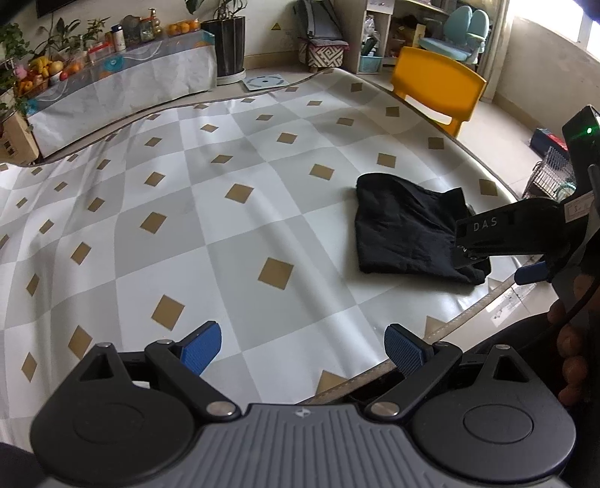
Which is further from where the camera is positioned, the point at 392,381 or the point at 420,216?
the point at 420,216

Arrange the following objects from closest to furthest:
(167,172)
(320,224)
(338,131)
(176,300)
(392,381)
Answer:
(392,381) → (176,300) → (320,224) → (167,172) → (338,131)

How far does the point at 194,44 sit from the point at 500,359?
1.818 meters

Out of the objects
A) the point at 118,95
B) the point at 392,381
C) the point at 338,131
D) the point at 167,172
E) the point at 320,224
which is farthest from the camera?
the point at 118,95

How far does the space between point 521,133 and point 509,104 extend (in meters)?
0.450

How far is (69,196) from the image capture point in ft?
1.858

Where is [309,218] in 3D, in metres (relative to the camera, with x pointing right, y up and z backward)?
(0.013, 0.073, -0.478)

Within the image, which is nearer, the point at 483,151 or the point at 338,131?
the point at 338,131

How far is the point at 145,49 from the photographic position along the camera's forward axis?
104.0cm

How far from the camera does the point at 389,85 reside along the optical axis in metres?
1.666

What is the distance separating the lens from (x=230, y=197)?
0.500 m

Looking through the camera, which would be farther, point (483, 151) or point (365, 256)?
point (483, 151)

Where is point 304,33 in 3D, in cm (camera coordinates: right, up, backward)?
(2.0, 161.2, -150.4)

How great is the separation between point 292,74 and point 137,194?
5.218 feet

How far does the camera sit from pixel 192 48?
1180 mm

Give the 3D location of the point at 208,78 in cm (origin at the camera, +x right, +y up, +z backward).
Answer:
(-57.5, 112.2, -138.6)

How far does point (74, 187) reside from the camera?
1.943 feet

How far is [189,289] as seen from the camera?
0.392 metres

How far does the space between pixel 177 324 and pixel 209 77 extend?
64.58 inches

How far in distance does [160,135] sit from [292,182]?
481 millimetres

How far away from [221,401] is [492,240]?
0.176 meters

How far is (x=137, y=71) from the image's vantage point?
1116 mm

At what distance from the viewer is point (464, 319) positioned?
1.248 feet
